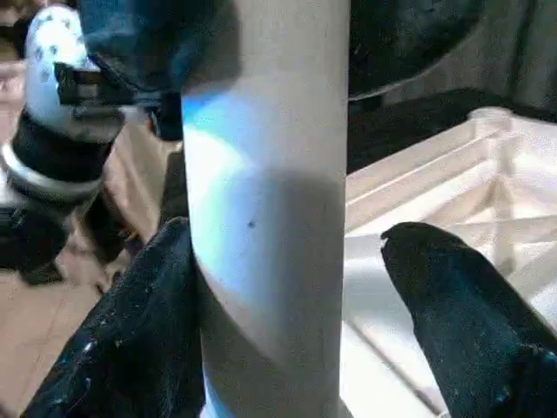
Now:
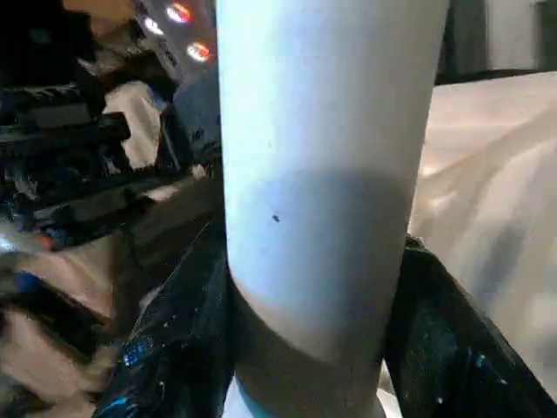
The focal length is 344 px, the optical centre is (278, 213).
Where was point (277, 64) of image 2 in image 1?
moved
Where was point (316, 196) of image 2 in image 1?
moved
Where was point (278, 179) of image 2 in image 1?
moved
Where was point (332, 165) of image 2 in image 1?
moved
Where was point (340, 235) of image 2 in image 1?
moved
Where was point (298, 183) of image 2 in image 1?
moved
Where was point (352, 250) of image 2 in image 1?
moved
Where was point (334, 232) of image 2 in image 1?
moved
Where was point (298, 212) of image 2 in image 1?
moved
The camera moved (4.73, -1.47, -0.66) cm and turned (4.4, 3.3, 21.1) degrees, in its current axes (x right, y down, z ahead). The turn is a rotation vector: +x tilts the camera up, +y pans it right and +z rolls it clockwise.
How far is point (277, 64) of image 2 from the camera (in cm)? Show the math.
Same point in image 1: it moved, so can't triangulate
Depth: about 5.6 cm
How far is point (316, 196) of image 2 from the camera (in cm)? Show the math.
Same point in image 1: it moved, so can't triangulate
Depth: about 6.2 cm
